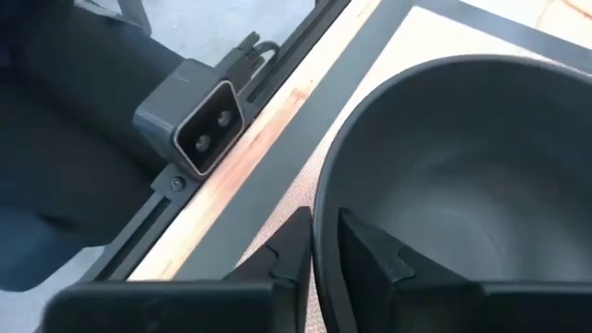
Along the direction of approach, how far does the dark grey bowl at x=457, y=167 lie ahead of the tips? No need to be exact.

Roughly 3cm.

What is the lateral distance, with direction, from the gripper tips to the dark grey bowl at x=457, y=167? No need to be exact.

Roughly 6cm to the right for the dark grey bowl at x=457, y=167.

